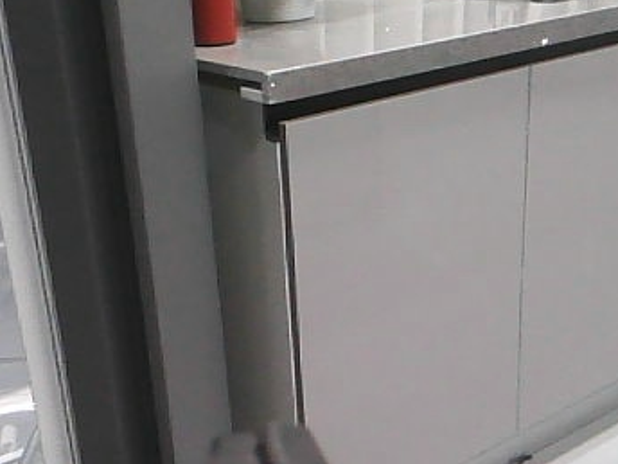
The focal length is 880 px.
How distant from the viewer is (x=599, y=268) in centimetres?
171.1

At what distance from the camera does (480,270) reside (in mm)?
1495

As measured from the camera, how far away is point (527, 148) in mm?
1501

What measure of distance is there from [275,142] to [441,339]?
509 millimetres

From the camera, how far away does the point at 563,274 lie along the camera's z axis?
1.64 metres

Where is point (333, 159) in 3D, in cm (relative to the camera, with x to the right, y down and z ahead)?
(3.3, -10.1, 122.8)

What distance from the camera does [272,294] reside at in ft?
4.09

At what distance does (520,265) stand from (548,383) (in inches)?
10.63

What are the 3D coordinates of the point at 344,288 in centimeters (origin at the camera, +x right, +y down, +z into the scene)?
(5.2, 8.4, 130.3)

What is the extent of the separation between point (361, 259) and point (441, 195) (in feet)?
0.60

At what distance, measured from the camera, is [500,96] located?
1.43 metres

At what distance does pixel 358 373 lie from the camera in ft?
4.43

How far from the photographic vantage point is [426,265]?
55.40 inches

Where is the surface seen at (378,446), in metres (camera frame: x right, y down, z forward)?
(0.110, 0.343, 1.409)

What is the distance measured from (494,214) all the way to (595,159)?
26.9 cm

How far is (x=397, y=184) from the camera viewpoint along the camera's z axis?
4.364ft
